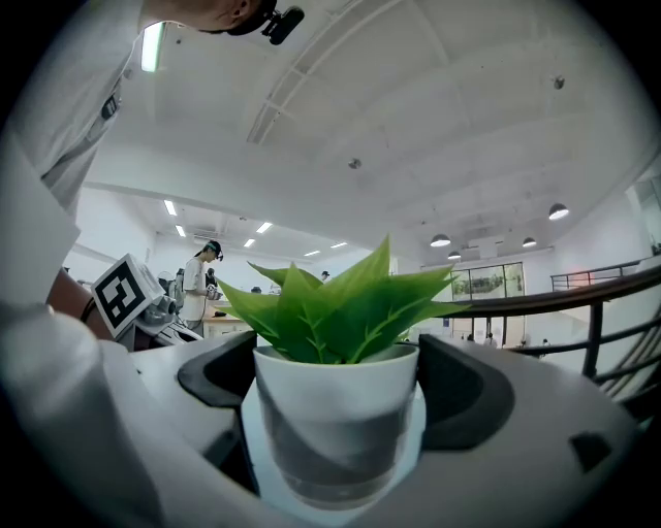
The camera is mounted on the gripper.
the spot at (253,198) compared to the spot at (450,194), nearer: spot at (253,198)
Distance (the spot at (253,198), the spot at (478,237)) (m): 7.09
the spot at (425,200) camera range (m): 3.94
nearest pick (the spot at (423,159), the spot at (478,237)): spot at (423,159)
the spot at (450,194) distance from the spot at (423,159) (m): 1.58
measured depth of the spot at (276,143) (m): 2.31
